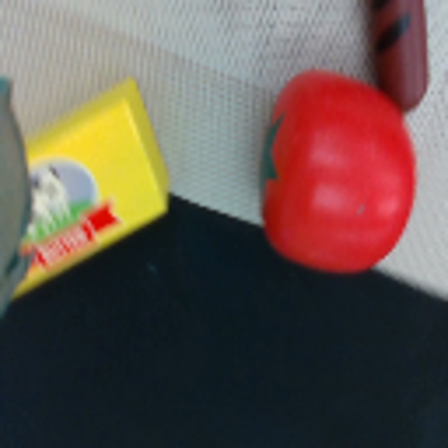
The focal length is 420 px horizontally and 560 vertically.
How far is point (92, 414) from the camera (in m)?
0.22
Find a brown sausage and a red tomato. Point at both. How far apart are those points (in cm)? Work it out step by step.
Brown sausage: at (400, 43), depth ≈ 15.6 cm
Red tomato: at (341, 169), depth ≈ 14.5 cm
Gap in the image plane ≈ 4.3 cm
Depth gap = 15.6 - 14.5 = 1.1 cm
Straight-line distance = √(gap in the image plane² + depth gap²) = √(4.3² + 1.1²) = 4.4 cm
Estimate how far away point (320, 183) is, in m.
0.15
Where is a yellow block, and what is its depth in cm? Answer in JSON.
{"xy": [89, 183], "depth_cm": 16.6}
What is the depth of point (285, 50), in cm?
16.5
